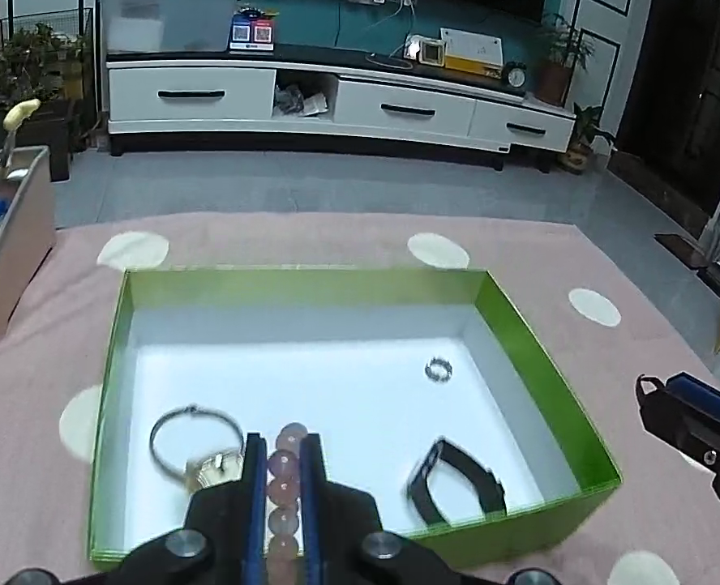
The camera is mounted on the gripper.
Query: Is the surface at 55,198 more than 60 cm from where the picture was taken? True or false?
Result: True.
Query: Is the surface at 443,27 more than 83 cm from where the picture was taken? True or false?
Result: True.
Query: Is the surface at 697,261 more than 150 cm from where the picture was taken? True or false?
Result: True.
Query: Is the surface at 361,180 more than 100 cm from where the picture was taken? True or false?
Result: True.
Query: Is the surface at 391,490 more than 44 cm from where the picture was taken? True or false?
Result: False.
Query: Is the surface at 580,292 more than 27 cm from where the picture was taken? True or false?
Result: True.
